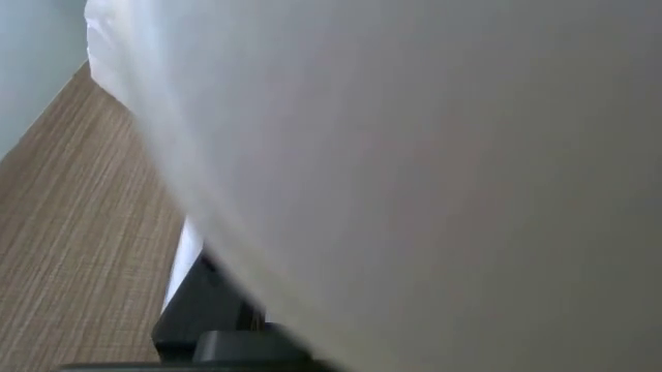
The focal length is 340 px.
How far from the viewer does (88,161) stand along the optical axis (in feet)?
0.820

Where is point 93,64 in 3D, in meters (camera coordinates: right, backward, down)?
(-0.202, -0.288, -0.103)

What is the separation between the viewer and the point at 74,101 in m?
0.279

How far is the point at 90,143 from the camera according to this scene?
0.853 ft

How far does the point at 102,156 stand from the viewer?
25.7cm

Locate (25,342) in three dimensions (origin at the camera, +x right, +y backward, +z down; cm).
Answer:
(-15.2, -16.8, 7.9)

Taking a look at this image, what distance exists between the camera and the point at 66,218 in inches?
8.57

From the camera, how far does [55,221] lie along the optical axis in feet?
0.701

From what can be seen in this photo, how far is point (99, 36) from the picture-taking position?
9.97 inches

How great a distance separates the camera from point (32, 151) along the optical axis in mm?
238

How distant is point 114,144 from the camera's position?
26.8cm

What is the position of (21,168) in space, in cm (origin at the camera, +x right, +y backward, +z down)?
(-21.0, -22.8, -1.0)
